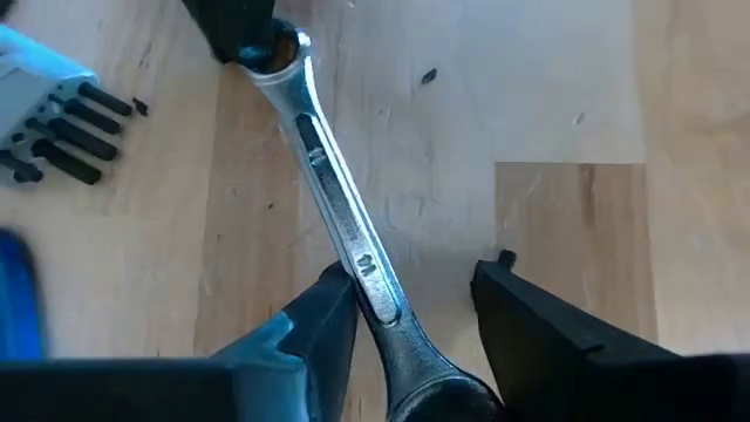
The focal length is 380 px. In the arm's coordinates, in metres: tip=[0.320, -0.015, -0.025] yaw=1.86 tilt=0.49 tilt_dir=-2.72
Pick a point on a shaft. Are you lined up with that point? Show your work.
Shaft: pixel (352, 235)
Going straight down, the gripper lands at: (418, 276)
Error right in the image ≈ -0.017 m
Error up in the image ≈ 0.010 m
Image right, in the arm's axes = (cos(yaw), sin(yaw)) = (cos(1.86), sin(1.86)) = (-0.285, 0.958)
Image up, in the arm's axes = (-sin(yaw), cos(yaw)) = (-0.958, -0.285)
Move = error right × image right + error up × image up = -0.017 × (-0.285, 0.958) + 0.010 × (-0.958, -0.285) = (-0.005, -0.019) m
New position = tip + move = (0.320, -0.015) + (-0.005, -0.019) = (0.315, -0.034) m
Distance to move = √((-0.005)² + (-0.019)²) = 0.01965 m
Lined up (within 0.02 m)? 0.01965 < 0.02, so yes
